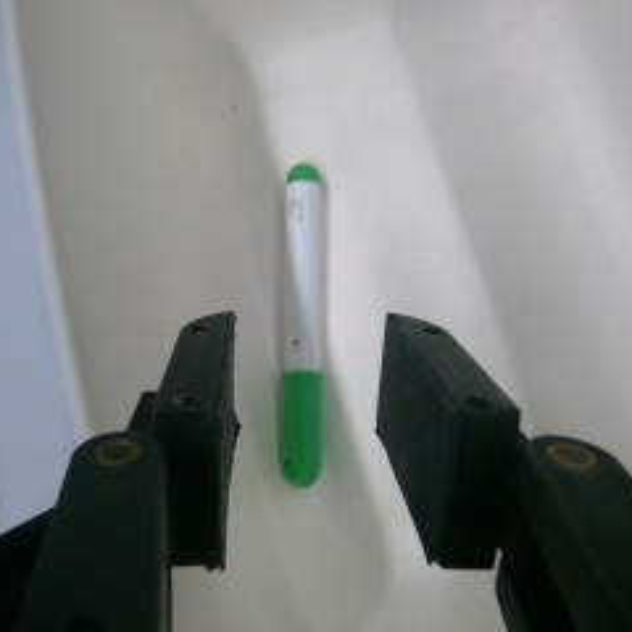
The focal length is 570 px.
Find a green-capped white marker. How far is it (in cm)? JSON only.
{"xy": [301, 317], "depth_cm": 23.8}
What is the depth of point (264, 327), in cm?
24.3
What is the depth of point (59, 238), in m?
0.121
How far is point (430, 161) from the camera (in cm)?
24.5
